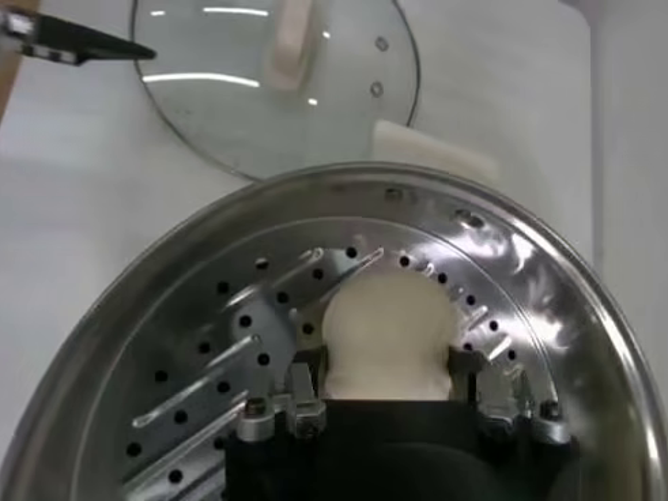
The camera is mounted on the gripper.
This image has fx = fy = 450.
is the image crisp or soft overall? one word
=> soft
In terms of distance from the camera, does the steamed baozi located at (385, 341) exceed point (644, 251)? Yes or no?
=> no
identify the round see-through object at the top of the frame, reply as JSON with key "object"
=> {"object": "glass lid"}
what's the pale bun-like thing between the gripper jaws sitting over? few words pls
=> a perforated metal steamer tray
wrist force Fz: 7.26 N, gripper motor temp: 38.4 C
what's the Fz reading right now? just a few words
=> 7.26 N
